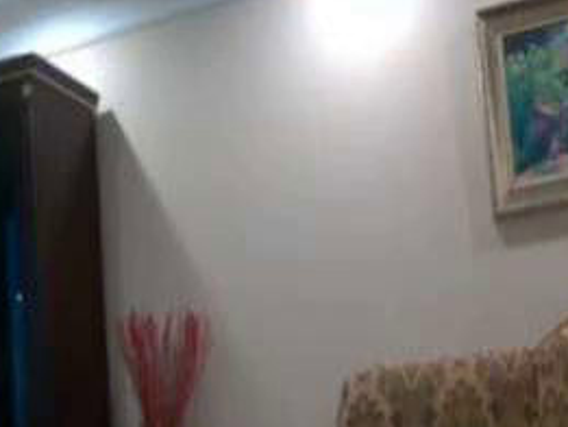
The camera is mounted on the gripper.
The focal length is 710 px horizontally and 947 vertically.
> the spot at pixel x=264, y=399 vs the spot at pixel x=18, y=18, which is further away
spot at pixel x=18, y=18
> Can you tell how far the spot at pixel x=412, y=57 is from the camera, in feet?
9.9
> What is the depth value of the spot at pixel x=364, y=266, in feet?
9.7
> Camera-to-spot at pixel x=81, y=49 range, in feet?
12.1
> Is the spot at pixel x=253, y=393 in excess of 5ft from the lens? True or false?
True
